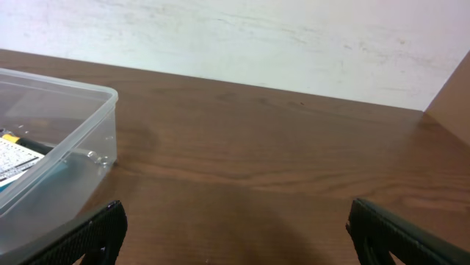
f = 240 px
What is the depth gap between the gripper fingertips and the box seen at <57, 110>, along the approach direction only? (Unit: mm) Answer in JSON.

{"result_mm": 206}

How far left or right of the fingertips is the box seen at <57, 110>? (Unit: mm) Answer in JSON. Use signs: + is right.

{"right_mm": -220}

